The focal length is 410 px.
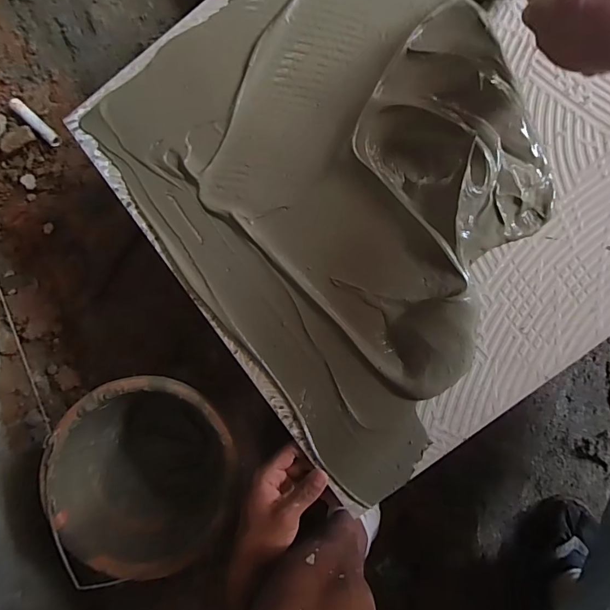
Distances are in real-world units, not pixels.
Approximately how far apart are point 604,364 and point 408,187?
1.414ft

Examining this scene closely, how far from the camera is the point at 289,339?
1.585 feet

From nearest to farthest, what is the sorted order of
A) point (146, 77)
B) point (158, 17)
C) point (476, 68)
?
point (476, 68) → point (146, 77) → point (158, 17)

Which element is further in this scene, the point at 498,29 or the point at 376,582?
the point at 376,582

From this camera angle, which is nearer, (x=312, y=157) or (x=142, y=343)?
(x=312, y=157)

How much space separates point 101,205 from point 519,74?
645mm

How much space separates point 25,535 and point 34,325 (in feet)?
1.04

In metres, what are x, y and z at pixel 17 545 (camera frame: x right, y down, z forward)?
(-0.408, 0.341, 0.607)

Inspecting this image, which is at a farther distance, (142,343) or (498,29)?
(142,343)

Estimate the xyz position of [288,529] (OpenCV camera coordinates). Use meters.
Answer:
(-0.018, 0.236, 0.443)

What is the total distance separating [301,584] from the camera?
366mm

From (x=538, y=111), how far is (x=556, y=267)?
175mm

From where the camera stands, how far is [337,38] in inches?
18.71

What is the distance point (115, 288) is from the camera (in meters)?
0.72

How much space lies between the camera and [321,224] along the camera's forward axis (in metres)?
0.48

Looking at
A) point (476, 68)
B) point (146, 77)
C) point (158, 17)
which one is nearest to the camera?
point (476, 68)

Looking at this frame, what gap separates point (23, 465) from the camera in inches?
26.31

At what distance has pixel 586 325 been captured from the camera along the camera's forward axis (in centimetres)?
44.6

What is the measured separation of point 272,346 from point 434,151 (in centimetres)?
28.6

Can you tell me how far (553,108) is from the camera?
0.45 metres

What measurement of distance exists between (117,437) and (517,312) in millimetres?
598

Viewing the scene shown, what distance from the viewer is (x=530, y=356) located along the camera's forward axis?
45.2 cm

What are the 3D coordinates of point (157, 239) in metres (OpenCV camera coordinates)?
(-0.179, -0.080, 0.504)
